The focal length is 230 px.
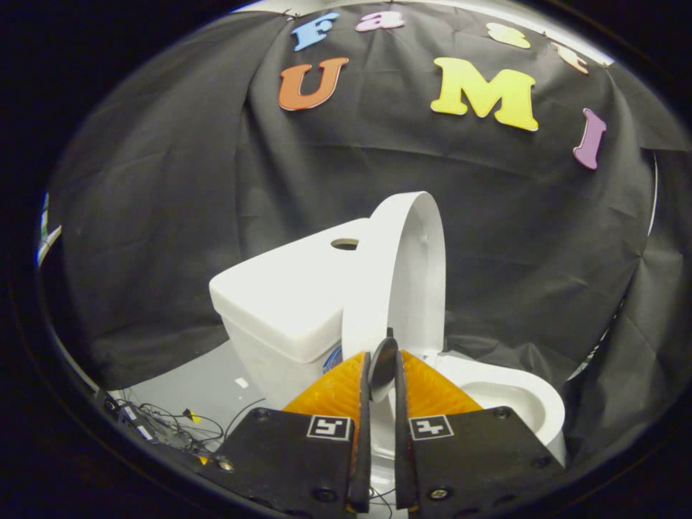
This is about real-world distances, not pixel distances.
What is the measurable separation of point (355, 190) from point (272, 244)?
535 millimetres

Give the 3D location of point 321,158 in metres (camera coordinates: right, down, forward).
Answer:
(-0.119, -0.489, 0.897)

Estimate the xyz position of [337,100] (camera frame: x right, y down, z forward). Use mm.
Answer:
(-74, -747, 736)

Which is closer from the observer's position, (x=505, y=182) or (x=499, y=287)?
(x=505, y=182)

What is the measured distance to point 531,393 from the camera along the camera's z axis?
1.062 ft

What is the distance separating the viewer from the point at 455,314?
3.339 ft

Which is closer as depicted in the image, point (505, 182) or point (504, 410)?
point (504, 410)

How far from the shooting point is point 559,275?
2.214ft

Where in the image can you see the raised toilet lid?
[397, 274]

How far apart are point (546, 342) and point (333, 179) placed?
1368mm

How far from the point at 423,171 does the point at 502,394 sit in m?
0.869

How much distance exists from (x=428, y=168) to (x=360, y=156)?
27.2 cm

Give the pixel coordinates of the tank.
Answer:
(278, 303)

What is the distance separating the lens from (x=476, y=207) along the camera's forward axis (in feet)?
2.494

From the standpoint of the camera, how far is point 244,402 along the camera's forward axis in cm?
61.7

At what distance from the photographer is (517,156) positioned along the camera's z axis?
586 millimetres

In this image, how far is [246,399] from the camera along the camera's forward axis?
0.632 metres

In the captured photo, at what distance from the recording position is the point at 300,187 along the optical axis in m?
0.962

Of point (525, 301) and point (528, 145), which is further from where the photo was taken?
point (525, 301)
